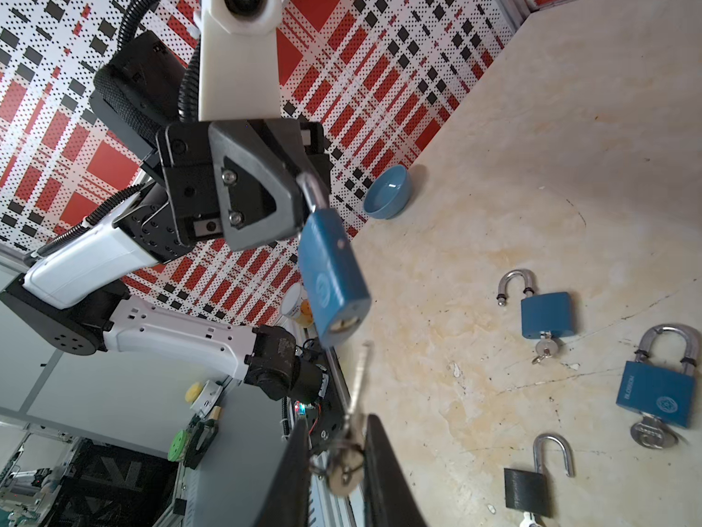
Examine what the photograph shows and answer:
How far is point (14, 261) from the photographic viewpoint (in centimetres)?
58.6

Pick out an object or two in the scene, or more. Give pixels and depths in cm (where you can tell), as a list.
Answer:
- padlock (331,283): 9.7 cm
- silver key (356,379)

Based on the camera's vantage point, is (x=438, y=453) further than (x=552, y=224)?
No

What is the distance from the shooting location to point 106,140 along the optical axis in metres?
0.569

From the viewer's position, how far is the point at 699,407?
0.236 meters

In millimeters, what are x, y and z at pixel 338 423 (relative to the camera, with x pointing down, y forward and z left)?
(222, 467, 20)

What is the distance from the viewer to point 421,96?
719mm

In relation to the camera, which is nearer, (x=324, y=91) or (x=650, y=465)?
(x=650, y=465)

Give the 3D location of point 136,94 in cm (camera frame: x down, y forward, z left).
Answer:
(-10.8, 20.3, 14.7)

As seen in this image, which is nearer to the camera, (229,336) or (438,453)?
(438,453)

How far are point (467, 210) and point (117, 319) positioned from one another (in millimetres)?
528

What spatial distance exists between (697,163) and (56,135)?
0.911 metres

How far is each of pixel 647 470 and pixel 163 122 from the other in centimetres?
41.7

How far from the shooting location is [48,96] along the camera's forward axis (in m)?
0.519

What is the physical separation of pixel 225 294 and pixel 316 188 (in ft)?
2.374

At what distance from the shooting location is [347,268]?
0.097 m

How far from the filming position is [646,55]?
40.9cm

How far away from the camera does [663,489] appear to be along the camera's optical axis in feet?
0.751
